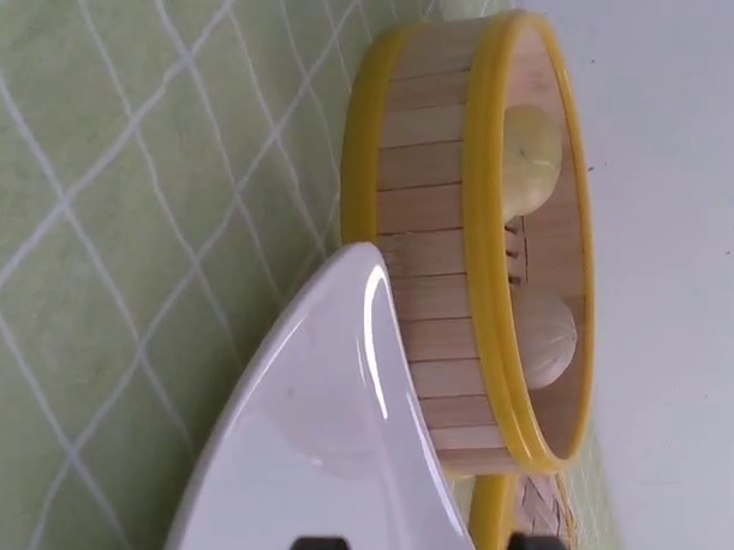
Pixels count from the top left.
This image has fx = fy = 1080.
Operator: Hey, which is nearer the camera, pixel (342, 237) or pixel (687, 106)? Tell me briefly.
Robot: Looking at pixel (342, 237) and pixel (687, 106), what sits nearer the lens is pixel (342, 237).
Operator: From the camera's viewpoint, is pixel (137, 205) closer in than pixel (467, 467)? True or false?
Robot: true
Operator: How far is pixel (422, 389) from me, looking through this camera? Measure in centimeters. Tell me briefly.
Robot: Looking through the camera, pixel (422, 389) is about 45.5 centimeters away.
Operator: As seen in the photo, which lies farther from the camera: pixel (347, 178) or pixel (81, 258)? Tell me briefly.
Robot: Out of pixel (347, 178) and pixel (81, 258), the one further from the camera is pixel (347, 178).
Operator: Calculate the distance from pixel (687, 106) to pixel (347, 178). Measure in centimeters. Tell me briefly.
Robot: A straight line from pixel (687, 106) to pixel (347, 178) would be 46.6 centimeters long.
